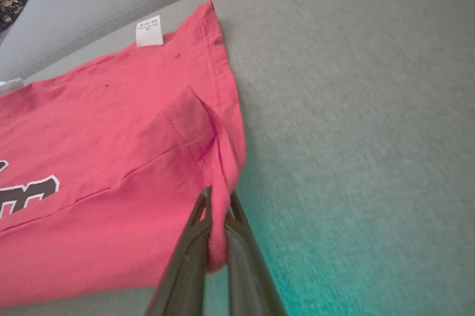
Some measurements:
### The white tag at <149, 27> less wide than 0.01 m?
Nope

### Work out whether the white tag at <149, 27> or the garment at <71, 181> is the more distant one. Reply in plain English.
It would be the white tag.

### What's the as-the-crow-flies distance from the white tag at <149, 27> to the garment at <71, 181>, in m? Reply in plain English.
My estimate is 0.171 m.

